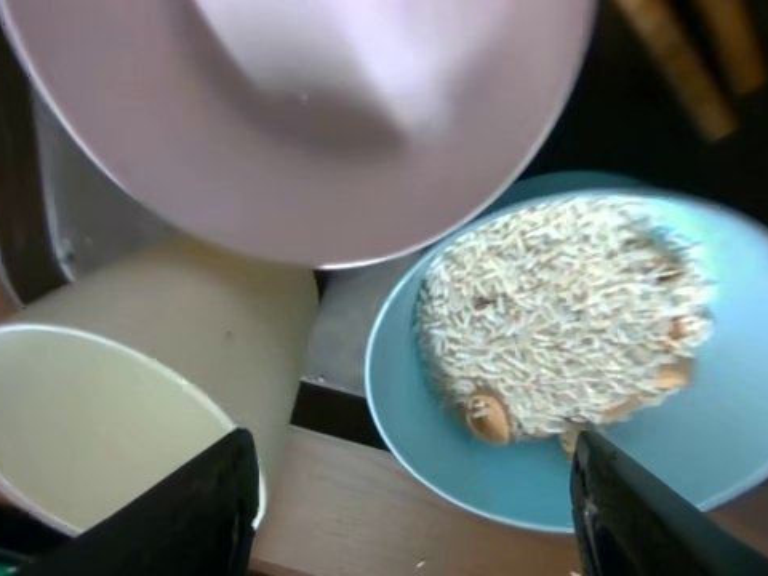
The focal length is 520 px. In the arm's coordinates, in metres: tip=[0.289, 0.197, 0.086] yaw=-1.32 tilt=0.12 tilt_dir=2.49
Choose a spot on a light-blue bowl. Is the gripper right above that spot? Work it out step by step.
Light-blue bowl: at (717, 439)
Where the gripper would land: (432, 277)
Offset right in the picture ≈ 0.090 m
Offset up in the picture ≈ -0.041 m
Picture right, in the arm's axes = (cos(yaw), sin(yaw)) = (cos(-1.32), sin(-1.32)) = (0.248, -0.969)
Picture up, in the arm's axes = (-sin(yaw), cos(yaw)) = (0.969, 0.248)
Move = offset right × picture right + offset up × picture up = 0.090 × (0.248, -0.969) + (-0.041) × (0.969, 0.248) = (-0.017, -0.097) m
Goal = tip + move = (0.289, 0.197) + (-0.017, -0.097) = (0.272, 0.100) m
Distance to move = √((-0.017)² + (-0.097)²) = 0.098 m
Lined up (within 0.02 m)? 0.098 ≥ 0.02, so no
